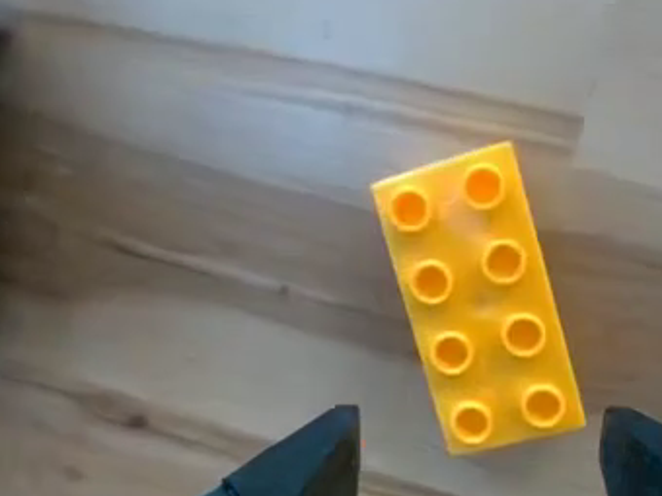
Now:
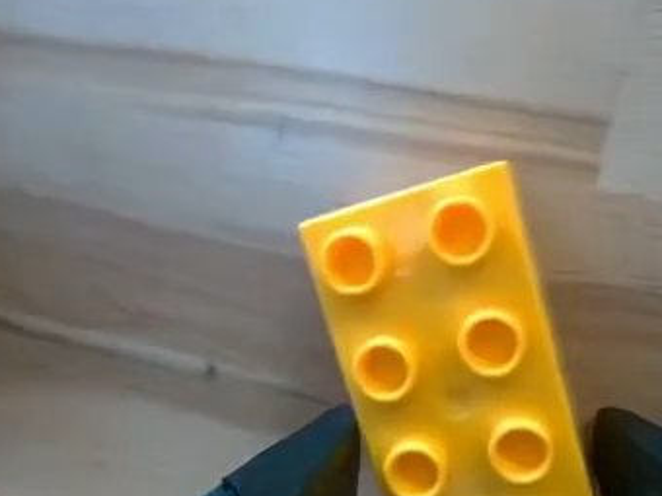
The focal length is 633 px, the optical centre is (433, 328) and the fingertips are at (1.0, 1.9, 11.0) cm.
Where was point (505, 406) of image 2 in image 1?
[513, 304]
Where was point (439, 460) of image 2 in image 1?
[468, 343]
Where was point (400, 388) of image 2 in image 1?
[441, 294]
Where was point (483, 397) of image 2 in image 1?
[498, 300]
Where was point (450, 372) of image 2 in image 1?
[476, 284]
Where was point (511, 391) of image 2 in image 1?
[517, 295]
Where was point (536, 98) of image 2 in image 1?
[529, 99]
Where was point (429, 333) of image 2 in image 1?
[461, 257]
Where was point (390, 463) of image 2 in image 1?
[434, 347]
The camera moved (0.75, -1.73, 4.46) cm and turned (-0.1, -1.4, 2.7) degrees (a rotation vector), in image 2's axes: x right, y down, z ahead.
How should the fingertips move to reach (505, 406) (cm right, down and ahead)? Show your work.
In image 1: (513, 304)
Lens distortion: small
Corrected for the turn = (513, 304) rotated by (0.1, 1.4, -2.7) degrees = (528, 299)
Parallax in y = 299 − 406 = -107 px
Pixels from centre = 299 − 328 = -29 px
Depth = (focal length × move down − pixels from centre × move ahead) ÷ parallax = (633 × (-1.73) − (-29) × 4.46) ÷ (-107) = (-1095.09 − (-129.34)) ÷ (-107) = -965.75 ÷ (-107) = 9.0 cm
Right of the camera = (x − centre x) × depth ÷ focal length = (505 − 433) × 9.0 ÷ 633 = 1.0 cm
Down from the camera = (y − centre y) × depth ÷ focal length = (406 − 328) × 9.0 ÷ 633 = 1.1 cm
From the fingertips = (right, down, depth) − fingertips = (1.0, 1.1, 9.0) − (1.0, 1.9, 11.0) = (0.0, -0.8, -2.0) cm
Between the fingers? maybe
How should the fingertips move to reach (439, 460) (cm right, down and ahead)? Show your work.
In image 1: (468, 343)
Lens distortion: small
Corrected for the turn = (468, 343) rotated by (0.1, 1.4, -2.7) degrees = (484, 340)
Parallax in y = 340 − 460 = -120 px
Pixels from centre = 340 − 328 = 12 px
Depth = (focal length × move down − pixels from centre × move ahead) ÷ parallax = (633 × (-1.73) − 12 × 4.46) ÷ (-120) = (-1095.09 − 53.52) ÷ (-120) = -1148.61 ÷ (-120) = 9.6 cm
Right of the camera = (x − centre x) × depth ÷ focal length = (439 − 433) × 9.6 ÷ 633 = 0.1 cm
Down from the camera = (y − centre y) × depth ÷ focal length = (460 − 328) × 9.6 ÷ 633 = 2.0 cm
From the fingertips = (right, down, depth) − fingertips = (0.1, 2.0, 9.6) − (1.0, 1.9, 11.0) = (-0.9, 0.1, -1.4) cm
Between the fingers? yes
